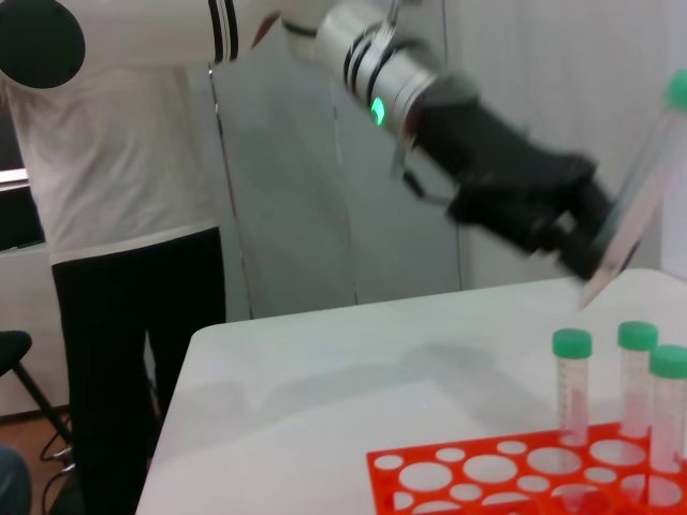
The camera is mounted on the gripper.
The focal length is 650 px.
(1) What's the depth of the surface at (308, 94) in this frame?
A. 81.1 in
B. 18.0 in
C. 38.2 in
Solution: A. 81.1 in
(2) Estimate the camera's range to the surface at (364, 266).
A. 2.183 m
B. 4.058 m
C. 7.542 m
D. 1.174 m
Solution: A. 2.183 m
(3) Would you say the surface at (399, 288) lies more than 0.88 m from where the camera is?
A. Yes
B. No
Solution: A. Yes
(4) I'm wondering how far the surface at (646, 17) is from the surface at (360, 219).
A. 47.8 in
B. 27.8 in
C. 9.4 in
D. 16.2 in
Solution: A. 47.8 in
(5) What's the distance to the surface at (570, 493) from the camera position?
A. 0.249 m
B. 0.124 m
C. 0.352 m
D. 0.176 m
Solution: C. 0.352 m
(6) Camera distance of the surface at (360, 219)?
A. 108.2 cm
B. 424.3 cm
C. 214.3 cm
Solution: C. 214.3 cm
